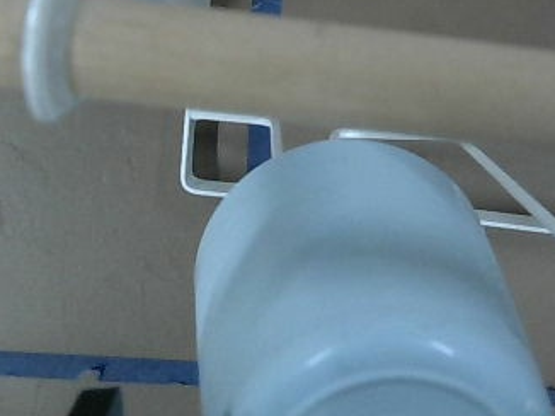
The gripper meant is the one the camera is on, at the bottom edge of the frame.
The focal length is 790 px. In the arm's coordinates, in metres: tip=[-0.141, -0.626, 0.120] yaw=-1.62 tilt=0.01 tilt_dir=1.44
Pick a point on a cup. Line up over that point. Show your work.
Cup: pixel (373, 370)
Where the gripper would land: (357, 401)
Offset right in the image ≈ 0.001 m
Offset up in the image ≈ 0.024 m
Image right, in the arm's axes = (cos(yaw), sin(yaw)) = (cos(-1.62), sin(-1.62)) = (-0.049, -0.999)
Image up, in the arm's axes = (-sin(yaw), cos(yaw)) = (0.999, -0.049)
Move = offset right * image right + offset up * image up = 0.001 * (-0.049, -0.999) + 0.024 * (0.999, -0.049) = (0.024, -0.002) m
Target = tip + move = (-0.141, -0.626) + (0.024, -0.002) = (-0.117, -0.628) m
Distance to move = sqrt(0.024^2 + (-0.002)^2) = 0.024 m
Lined up already (within 0.02 m)? 0.024 >= 0.02, so no
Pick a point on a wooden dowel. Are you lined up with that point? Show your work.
Wooden dowel: pixel (431, 74)
Where the gripper would land: (357, 401)
Offset right in the image ≈ 0.007 m
Offset up in the image ≈ 0.069 m
Image right, in the arm's axes = (cos(yaw), sin(yaw)) = (cos(-1.62), sin(-1.62)) = (-0.049, -0.999)
Image up, in the arm's axes = (-sin(yaw), cos(yaw)) = (0.999, -0.049)
Move = offset right * image right + offset up * image up = 0.007 * (-0.049, -0.999) + 0.069 * (0.999, -0.049) = (0.069, -0.010) m
Target = tip + move = (-0.141, -0.626) + (0.069, -0.010) = (-0.072, -0.636) m
Distance to move = sqrt(0.069^2 + (-0.010)^2) = 0.070 m
Lined up (within 0.02 m)? 0.070 >= 0.02, so no
